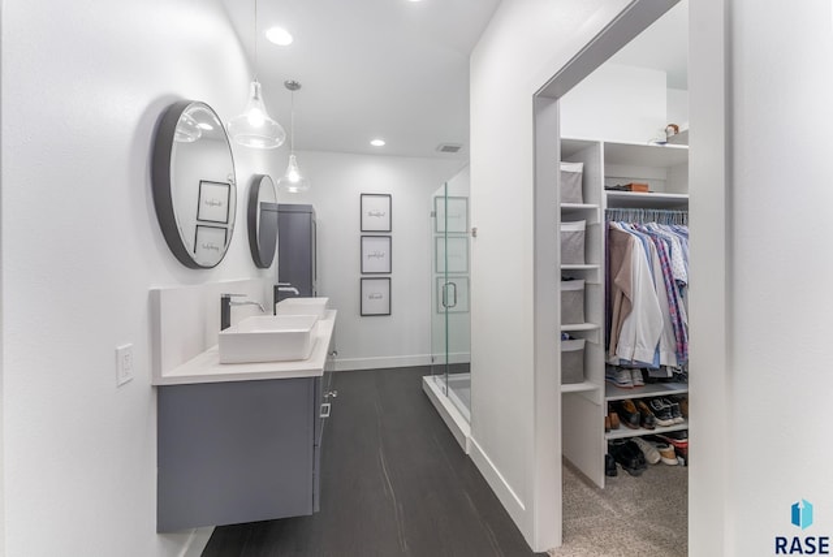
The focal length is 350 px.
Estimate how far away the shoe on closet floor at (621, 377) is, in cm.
210.4
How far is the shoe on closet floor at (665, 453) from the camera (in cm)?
222.2
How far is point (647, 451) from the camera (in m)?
2.221
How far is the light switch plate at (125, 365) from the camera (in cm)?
109.6
